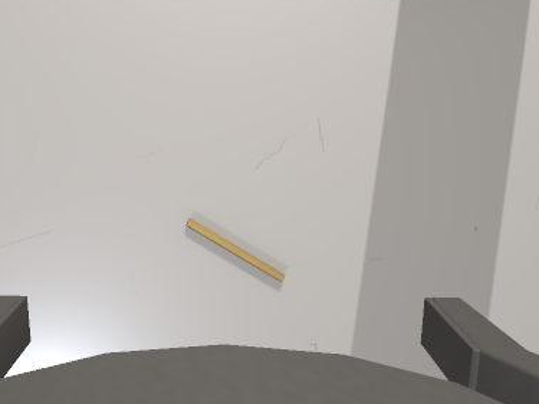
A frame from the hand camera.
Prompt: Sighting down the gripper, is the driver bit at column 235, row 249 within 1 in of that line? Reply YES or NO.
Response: YES

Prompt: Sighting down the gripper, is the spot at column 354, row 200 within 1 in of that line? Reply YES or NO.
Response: NO

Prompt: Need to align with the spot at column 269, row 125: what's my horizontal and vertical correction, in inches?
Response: right 0.7, up 1.5

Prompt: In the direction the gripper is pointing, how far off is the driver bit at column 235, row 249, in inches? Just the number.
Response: 3.4

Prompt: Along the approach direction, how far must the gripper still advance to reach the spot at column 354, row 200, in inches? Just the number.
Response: 3.7

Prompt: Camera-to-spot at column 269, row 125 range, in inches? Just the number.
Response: 7.7

